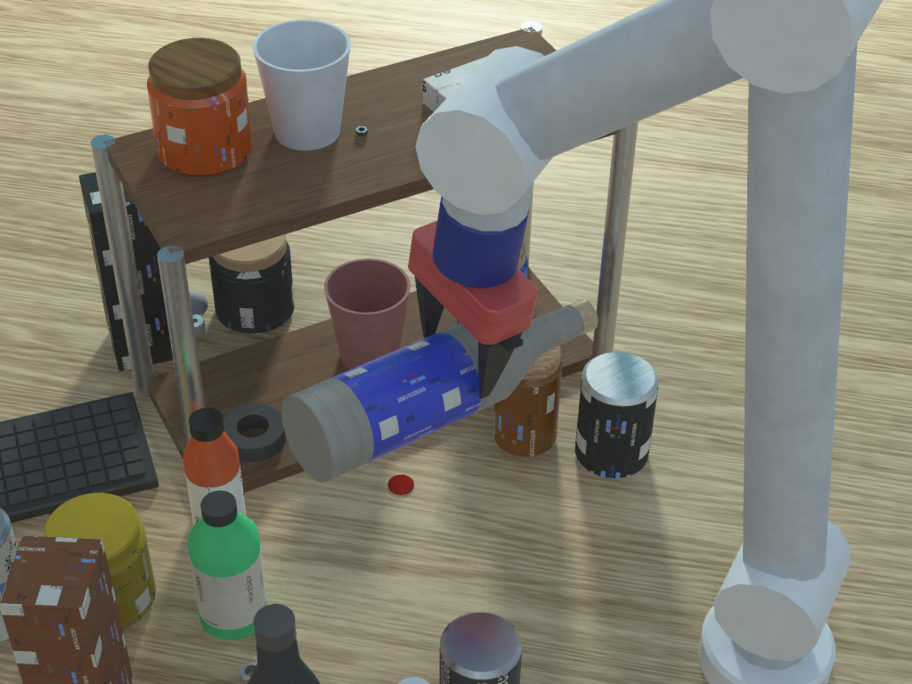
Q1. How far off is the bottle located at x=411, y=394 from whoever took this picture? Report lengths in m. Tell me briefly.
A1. It's about 1.25m away.

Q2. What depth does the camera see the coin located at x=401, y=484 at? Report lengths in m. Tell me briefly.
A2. I'd say 1.51m.

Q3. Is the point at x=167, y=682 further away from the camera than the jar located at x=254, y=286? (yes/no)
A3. No.

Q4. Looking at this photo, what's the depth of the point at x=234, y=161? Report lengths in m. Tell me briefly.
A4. 1.35m from the camera.

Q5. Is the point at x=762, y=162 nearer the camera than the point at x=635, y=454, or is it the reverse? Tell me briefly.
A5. The nearer one is the point at x=762, y=162.

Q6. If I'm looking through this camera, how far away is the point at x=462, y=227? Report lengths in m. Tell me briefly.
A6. I'd say 1.17m.

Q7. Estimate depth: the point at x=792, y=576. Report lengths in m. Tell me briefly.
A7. It's roughly 1.23m from the lens.

